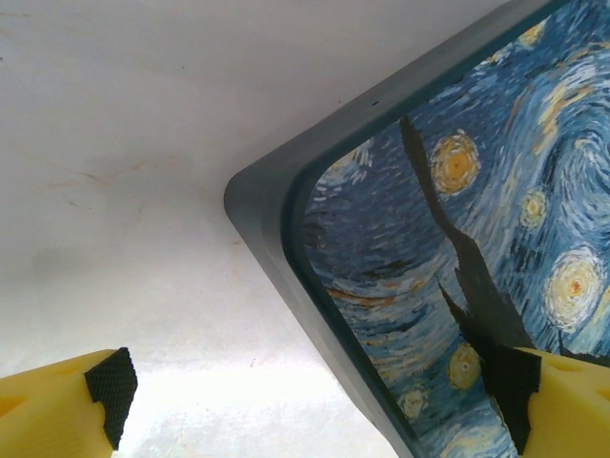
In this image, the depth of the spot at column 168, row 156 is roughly 12.4 centimetres.
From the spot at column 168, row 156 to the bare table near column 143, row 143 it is 0.8 centimetres.
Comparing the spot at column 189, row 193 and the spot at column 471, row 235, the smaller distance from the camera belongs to the spot at column 471, row 235.
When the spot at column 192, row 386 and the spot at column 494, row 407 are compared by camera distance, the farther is the spot at column 192, row 386.
